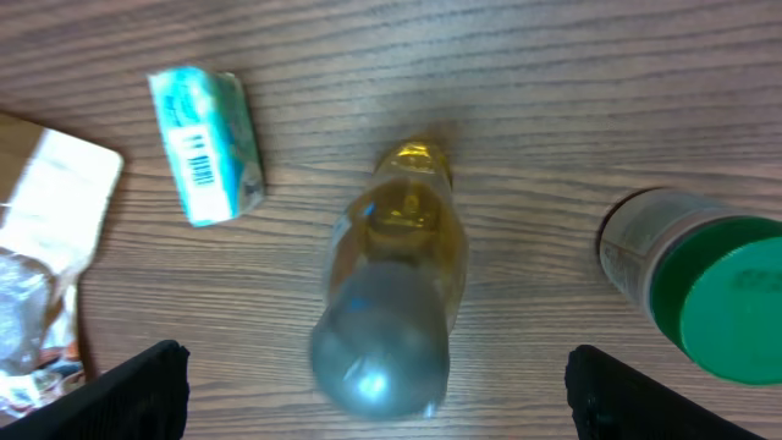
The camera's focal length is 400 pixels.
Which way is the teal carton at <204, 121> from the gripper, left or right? left
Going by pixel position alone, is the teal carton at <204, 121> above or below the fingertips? above
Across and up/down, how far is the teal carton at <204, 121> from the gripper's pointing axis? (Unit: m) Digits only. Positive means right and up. [-0.089, +0.034]
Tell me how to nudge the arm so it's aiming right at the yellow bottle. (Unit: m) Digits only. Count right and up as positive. [+0.003, +0.021]
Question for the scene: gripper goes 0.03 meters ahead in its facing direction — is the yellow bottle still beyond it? no
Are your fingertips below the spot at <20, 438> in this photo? no
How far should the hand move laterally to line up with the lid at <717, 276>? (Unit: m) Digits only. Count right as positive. +0.127
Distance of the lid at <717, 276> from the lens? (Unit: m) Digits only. 0.151
